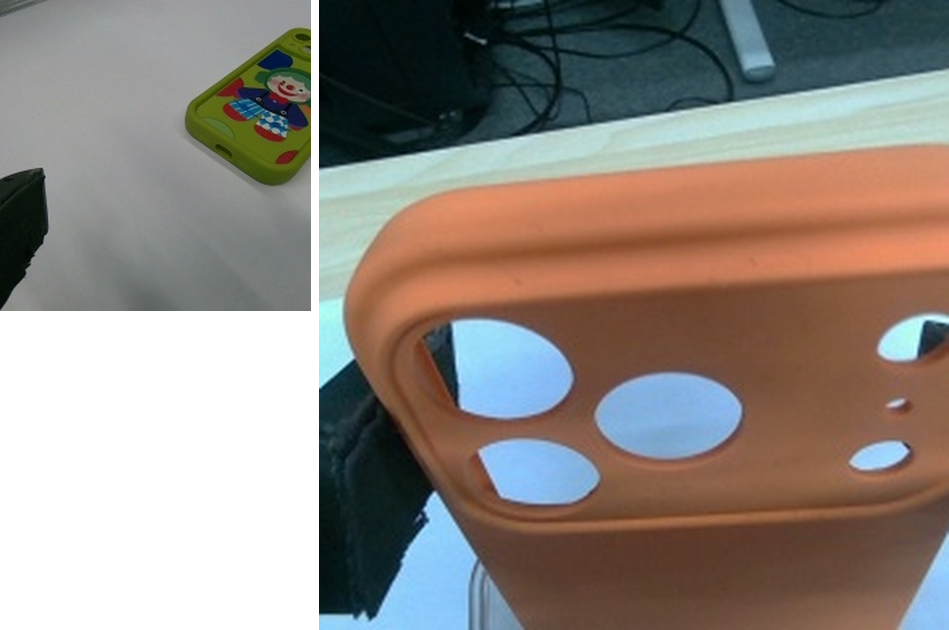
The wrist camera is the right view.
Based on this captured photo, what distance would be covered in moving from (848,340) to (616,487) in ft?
0.116

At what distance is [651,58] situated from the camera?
1320 millimetres

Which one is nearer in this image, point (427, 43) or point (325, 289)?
point (325, 289)

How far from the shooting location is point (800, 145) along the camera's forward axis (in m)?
0.282

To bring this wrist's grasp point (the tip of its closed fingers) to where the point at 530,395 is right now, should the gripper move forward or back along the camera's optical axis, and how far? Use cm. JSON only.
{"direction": "forward", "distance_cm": 9.4}

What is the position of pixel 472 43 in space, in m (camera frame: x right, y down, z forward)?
(-0.344, -0.581, 1.212)

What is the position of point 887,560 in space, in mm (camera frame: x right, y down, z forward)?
(39, 38, 87)

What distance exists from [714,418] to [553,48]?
1341mm

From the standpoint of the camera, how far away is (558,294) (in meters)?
0.053

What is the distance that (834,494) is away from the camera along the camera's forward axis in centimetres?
7.6

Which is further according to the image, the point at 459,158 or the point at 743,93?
the point at 743,93

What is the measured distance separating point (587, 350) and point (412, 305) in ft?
0.058

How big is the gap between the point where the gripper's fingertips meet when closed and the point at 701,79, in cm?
128.8

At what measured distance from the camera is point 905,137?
0.278 m

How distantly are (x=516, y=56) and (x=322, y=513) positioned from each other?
1.447 m

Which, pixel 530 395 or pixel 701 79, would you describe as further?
pixel 701 79

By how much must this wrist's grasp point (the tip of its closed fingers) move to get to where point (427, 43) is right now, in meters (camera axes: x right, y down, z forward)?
(-0.398, -0.521, 0.957)

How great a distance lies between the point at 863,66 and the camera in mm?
1256

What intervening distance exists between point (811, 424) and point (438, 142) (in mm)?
1279

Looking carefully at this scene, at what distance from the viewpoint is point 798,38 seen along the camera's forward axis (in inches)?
51.93

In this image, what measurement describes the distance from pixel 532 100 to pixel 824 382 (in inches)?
52.24

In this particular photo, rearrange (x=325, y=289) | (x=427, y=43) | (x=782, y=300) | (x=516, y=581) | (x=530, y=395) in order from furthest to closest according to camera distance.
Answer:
1. (x=427, y=43)
2. (x=325, y=289)
3. (x=530, y=395)
4. (x=516, y=581)
5. (x=782, y=300)

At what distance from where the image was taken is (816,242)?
2.02 inches

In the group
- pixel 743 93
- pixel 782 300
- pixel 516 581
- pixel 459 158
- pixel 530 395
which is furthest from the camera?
pixel 743 93

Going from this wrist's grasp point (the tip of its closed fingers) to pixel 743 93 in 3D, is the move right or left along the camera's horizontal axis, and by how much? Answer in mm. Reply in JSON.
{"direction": "right", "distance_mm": 229}

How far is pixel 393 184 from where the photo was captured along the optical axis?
29.0 centimetres

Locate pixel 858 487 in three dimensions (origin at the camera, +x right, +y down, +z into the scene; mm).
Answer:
(30, 23, 75)
